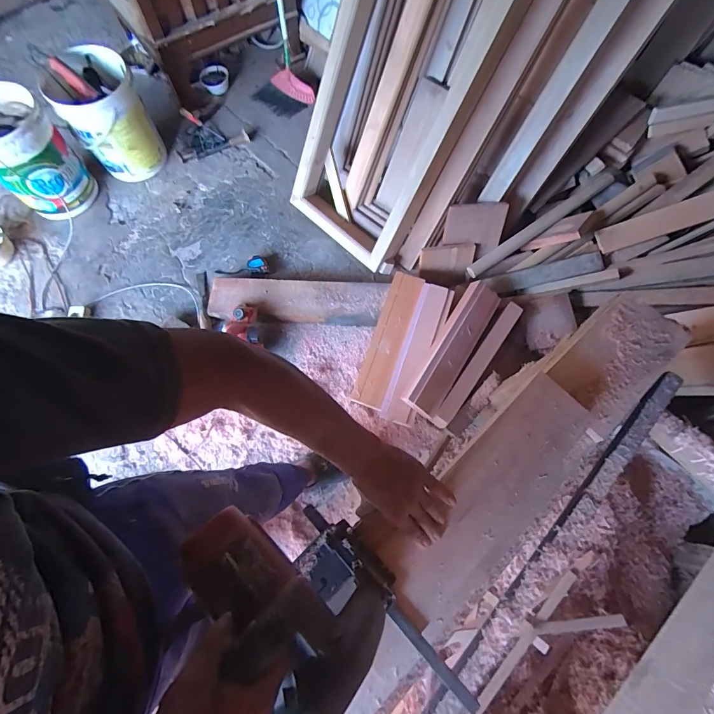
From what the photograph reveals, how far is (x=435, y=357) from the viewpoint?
1223 millimetres

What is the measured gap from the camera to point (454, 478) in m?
0.566

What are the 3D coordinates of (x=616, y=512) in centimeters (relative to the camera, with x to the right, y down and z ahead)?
(62.8, 37.7, 91.3)

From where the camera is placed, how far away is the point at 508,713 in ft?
2.827

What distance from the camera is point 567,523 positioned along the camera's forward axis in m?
0.661

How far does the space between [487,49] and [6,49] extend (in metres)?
2.034

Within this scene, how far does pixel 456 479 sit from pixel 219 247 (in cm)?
132.5

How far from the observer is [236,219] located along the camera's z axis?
1.509m

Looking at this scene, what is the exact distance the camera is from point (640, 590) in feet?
3.273

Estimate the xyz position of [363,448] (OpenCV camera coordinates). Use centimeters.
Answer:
(0.7, 11.3, 46.1)

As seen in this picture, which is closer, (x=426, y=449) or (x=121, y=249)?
(x=426, y=449)

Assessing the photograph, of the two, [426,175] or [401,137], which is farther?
[401,137]

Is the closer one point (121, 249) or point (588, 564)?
point (588, 564)

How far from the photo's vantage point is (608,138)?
1300 mm

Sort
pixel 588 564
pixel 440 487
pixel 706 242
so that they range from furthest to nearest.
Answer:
pixel 706 242 → pixel 588 564 → pixel 440 487

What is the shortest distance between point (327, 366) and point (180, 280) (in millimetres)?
679

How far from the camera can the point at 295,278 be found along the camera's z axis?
4.837 feet

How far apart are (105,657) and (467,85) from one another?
1284mm

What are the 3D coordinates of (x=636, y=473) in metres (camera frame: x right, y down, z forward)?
(0.723, 0.300, 0.972)

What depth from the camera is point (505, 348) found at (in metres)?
1.388

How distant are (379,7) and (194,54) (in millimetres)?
823

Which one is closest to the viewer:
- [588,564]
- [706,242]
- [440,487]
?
[440,487]

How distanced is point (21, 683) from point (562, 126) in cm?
158.1
